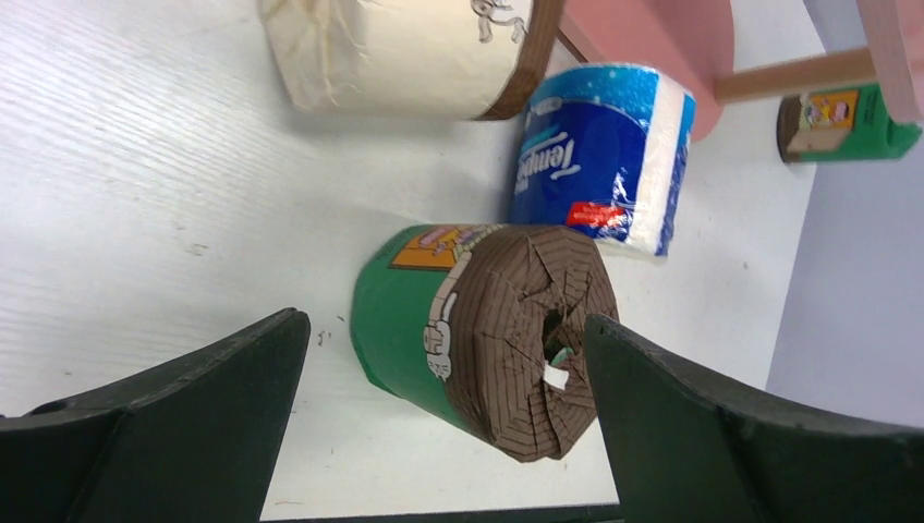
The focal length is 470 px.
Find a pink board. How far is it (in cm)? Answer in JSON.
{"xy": [671, 35], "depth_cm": 41.0}
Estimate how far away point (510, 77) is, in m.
0.228
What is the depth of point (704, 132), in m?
0.469
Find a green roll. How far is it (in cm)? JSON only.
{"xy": [476, 299], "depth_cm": 20.3}
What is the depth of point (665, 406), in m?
0.089
